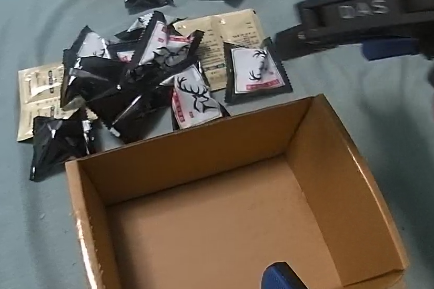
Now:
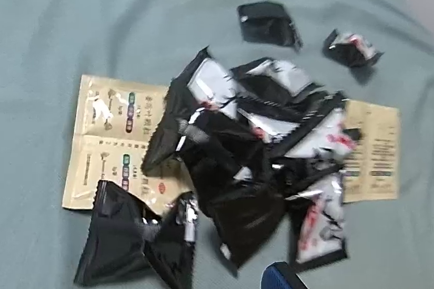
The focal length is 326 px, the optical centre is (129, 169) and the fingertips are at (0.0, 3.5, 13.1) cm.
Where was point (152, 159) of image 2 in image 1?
[63, 98]
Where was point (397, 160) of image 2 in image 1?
[264, 44]
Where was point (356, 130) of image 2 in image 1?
[197, 32]
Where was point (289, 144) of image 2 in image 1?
[139, 56]
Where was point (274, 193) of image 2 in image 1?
[141, 89]
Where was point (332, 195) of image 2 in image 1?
[188, 77]
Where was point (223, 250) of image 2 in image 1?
[113, 132]
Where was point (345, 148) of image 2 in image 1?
[180, 43]
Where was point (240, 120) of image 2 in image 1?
[112, 57]
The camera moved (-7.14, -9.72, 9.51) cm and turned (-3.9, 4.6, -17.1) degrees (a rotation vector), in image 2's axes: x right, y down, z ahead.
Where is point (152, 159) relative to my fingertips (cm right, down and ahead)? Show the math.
In image 1: (63, 98)
Lens distortion: small
Without the rotation = (63, 98) rotated by (3.9, -4.6, 17.1) degrees = (62, 52)
Disparity in y = 52 - 159 = -107 px
Pixels from centre = 52 - 169 = -117 px
Depth = (focal length * move down - pixels from centre * move ahead) / disparity = (326 * (-9.72) - (-117) * 9.51) / (-107) = (-3168.72 - (-1112.67)) / (-107) = -2056.05 / (-107) = 19.2 cm
Right of the camera = (x - centre x) * depth / focal length = (152 - 129) * 19.2 / 326 = 1.4 cm
Down from the camera = (y - centre y) * depth / focal length = (159 - 169) * 19.2 / 326 = -0.6 cm
Offset = (right, down, depth) - fingertips = (1.4, -0.6, 19.2) - (0.0, 3.5, 13.1) = (1.4, -4.1, 6.1) cm
If I closed now, would that point be between the fingertips? no
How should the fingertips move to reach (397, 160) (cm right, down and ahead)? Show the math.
In image 1: (264, 44)
Lens distortion: too large to triangulate
Estimated depth ~ 20.2 cm
Right of the camera ~ 22.2 cm
Down from the camera ~ -0.8 cm
Offset = (right, down, depth) - fingertips = (22.2, -0.8, 20.2) - (0.0, 3.5, 13.1) = (22.2, -4.3, 7.1) cm
If I closed now, would that point be between the fingertips? no
